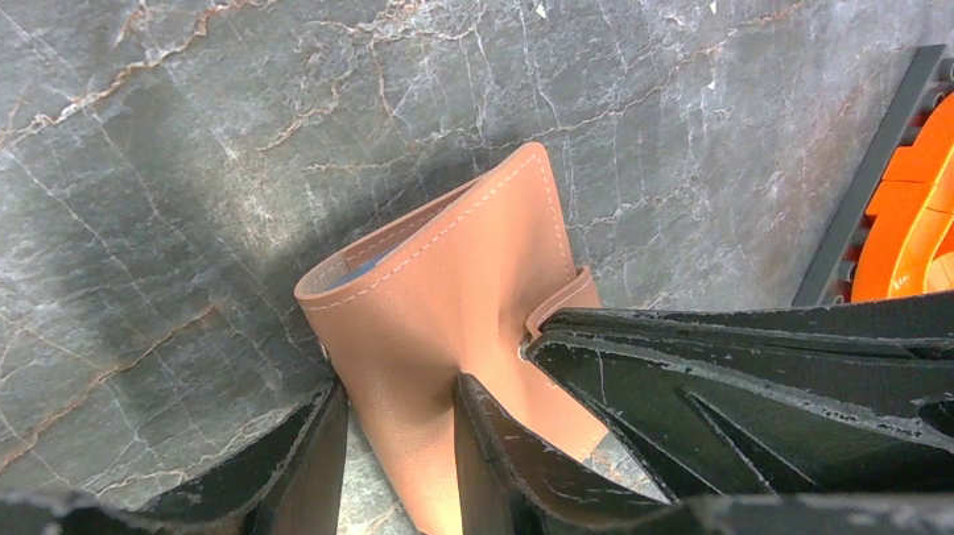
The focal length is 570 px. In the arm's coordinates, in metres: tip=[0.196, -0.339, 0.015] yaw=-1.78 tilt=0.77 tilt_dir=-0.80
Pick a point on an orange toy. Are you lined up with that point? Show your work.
Orange toy: pixel (905, 264)
Going straight down, the gripper lands at: (396, 389)
Gap right in the image ≈ 0.240 m
Gap up in the image ≈ 0.015 m
Image right, in the arm's axes = (cos(yaw), sin(yaw)) = (cos(-1.78), sin(-1.78)) = (-0.208, -0.978)
Image up, in the arm's axes = (-sin(yaw), cos(yaw)) = (0.978, -0.208)
Move = gap right × image right + gap up × image up = 0.240 × (-0.208, -0.978) + 0.015 × (0.978, -0.208) = (-0.035, -0.238) m
Target = tip + move = (0.196, -0.339) + (-0.035, -0.238) = (0.161, -0.577) m
Length of the move = √((-0.035)² + (-0.238)²) = 0.241 m
Lined up (within 0.02 m)? 0.241 ≥ 0.02, so no
